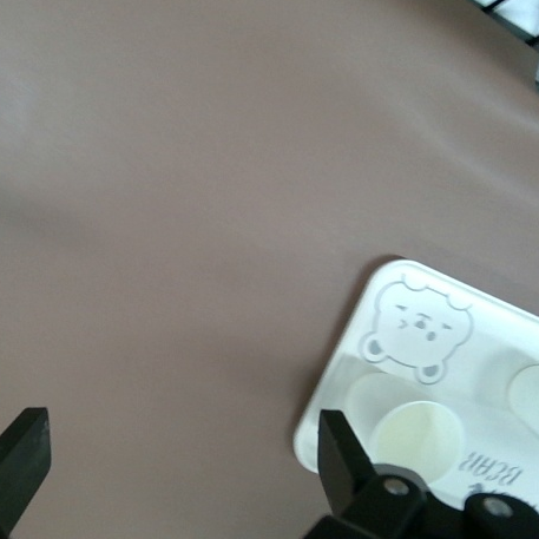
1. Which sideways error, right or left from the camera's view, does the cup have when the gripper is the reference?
right
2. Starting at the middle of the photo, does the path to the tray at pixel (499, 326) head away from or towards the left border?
away from
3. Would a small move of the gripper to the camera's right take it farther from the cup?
no
